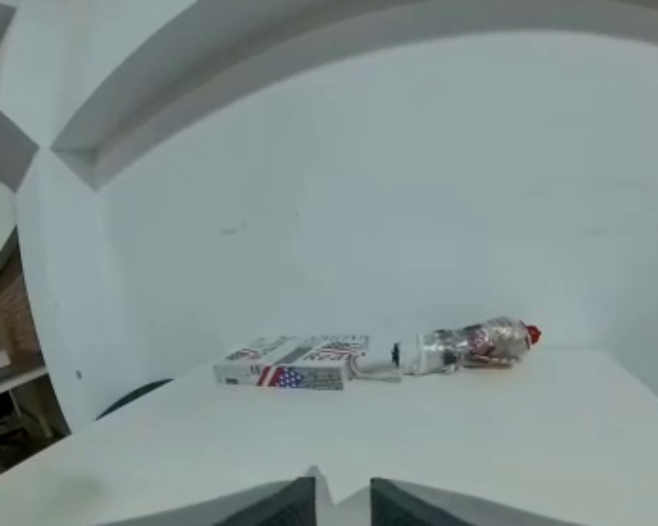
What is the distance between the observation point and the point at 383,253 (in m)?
0.52

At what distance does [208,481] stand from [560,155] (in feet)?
2.17

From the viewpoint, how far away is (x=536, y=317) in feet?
1.37

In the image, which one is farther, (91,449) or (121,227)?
(121,227)

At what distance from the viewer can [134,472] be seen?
225 mm

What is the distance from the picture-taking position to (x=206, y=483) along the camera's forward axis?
20.7cm

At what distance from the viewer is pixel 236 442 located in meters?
0.28

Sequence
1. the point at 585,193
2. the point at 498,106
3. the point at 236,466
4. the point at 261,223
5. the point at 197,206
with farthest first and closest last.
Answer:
the point at 197,206, the point at 261,223, the point at 498,106, the point at 585,193, the point at 236,466

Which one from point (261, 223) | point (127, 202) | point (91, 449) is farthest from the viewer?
point (127, 202)

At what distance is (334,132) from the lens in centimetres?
54.0

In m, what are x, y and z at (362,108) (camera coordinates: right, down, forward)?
(0.059, -0.285, 0.518)

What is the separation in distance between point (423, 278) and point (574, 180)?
0.31m

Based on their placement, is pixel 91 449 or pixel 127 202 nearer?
pixel 91 449

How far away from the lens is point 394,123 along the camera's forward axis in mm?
498

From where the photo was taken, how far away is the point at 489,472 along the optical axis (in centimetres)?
17.6

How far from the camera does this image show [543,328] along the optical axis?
16.20 inches

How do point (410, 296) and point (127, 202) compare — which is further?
point (127, 202)

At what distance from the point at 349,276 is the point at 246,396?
0.941 ft

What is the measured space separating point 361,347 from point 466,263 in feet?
0.76

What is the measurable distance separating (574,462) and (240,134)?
0.76 m

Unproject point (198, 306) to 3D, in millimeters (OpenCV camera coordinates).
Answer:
(-336, 100, 697)

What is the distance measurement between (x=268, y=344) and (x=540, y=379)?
1.599 ft

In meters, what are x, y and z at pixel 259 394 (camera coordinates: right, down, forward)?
(-0.111, 0.200, 0.401)
